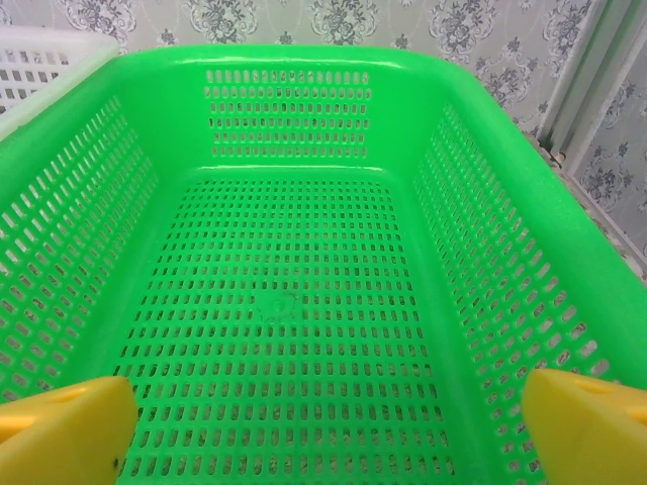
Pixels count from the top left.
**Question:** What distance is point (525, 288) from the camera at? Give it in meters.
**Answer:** It's about 0.170 m away.

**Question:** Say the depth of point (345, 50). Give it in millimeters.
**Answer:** Around 308 mm.

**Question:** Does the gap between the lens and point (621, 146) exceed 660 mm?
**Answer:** no

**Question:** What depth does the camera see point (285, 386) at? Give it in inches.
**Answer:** Estimated at 7.9 in.

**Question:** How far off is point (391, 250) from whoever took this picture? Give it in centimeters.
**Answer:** Point (391, 250) sits about 28.1 cm away.

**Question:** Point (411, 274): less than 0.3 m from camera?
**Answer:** yes

